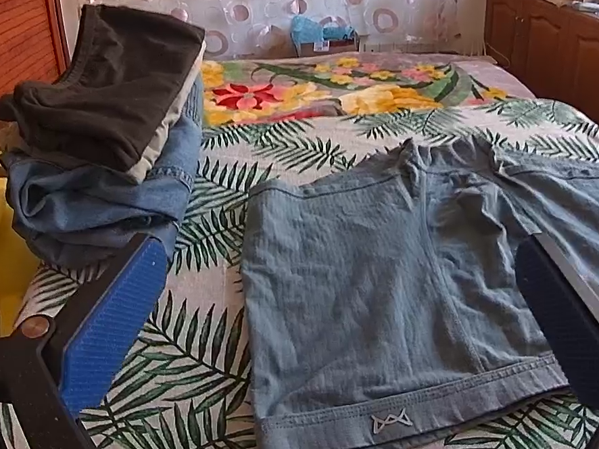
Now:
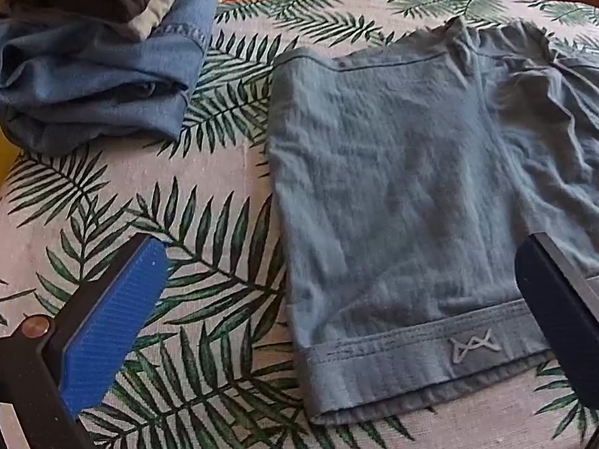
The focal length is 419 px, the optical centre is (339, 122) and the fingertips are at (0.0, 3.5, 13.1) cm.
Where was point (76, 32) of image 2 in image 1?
[85, 174]
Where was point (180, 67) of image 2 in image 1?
[170, 204]
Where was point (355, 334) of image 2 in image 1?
[298, 410]
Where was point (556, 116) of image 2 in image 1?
[489, 229]
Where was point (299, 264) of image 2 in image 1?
[261, 360]
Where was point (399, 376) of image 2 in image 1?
[329, 441]
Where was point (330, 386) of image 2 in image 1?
[277, 445]
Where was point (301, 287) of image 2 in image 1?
[261, 377]
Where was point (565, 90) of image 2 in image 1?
[501, 203]
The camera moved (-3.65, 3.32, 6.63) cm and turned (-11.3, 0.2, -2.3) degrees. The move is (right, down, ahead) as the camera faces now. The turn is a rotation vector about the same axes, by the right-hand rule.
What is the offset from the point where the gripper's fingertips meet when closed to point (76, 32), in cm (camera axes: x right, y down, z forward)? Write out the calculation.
Same point in image 1: (85, 174)
Lens distortion: too large to triangulate
Depth ≈ 21.8 cm
Right of the camera ≈ -16.3 cm
Down from the camera ≈ -5.6 cm
Offset = (right, down, depth) − fingertips = (-16.3, -5.6, 21.8) − (0.0, 3.5, 13.1) = (-16.3, -9.1, 8.7) cm
Would closing now pinch that exact spot? no
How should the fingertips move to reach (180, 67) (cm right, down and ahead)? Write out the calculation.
Same point in image 1: (170, 204)
Lens distortion: too large to triangulate
Depth ≈ 25.7 cm
Right of the camera ≈ -10.3 cm
Down from the camera ≈ -3.6 cm
Offset = (right, down, depth) − fingertips = (-10.3, -3.6, 25.7) − (0.0, 3.5, 13.1) = (-10.3, -7.1, 12.6) cm
Would closing now pinch that exact spot? no
